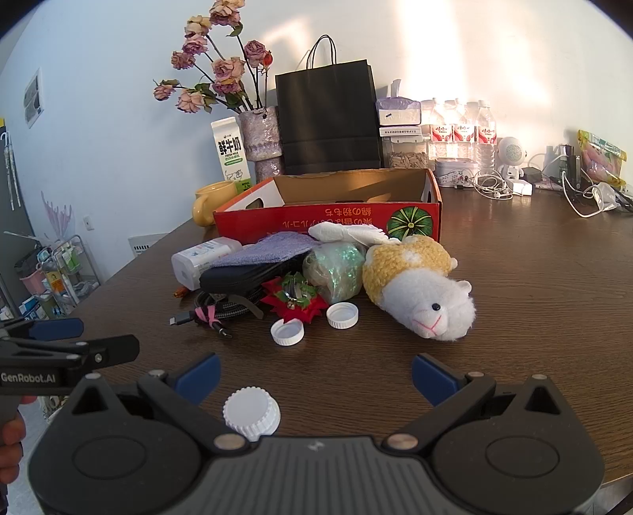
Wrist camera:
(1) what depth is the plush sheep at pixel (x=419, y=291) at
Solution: Looks like 22.6 centimeters.
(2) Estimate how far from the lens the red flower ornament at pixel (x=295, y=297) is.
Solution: 26.7 centimeters.
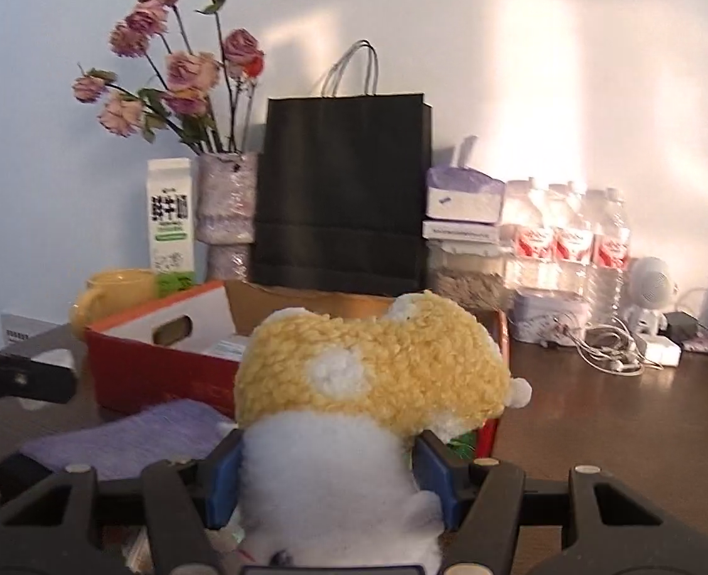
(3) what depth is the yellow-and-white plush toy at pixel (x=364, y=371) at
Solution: Looks like 13.4 centimeters.
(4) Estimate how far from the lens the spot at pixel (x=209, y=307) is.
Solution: 51.9 centimeters.
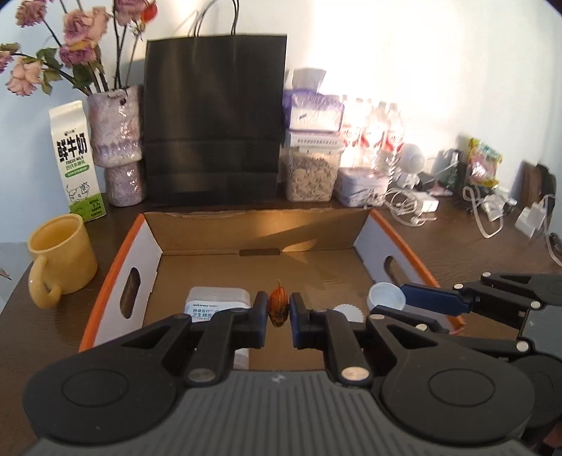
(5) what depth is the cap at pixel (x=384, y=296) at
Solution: Looks like 17.3 centimeters.
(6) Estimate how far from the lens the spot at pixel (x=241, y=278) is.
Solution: 33.6 centimeters.
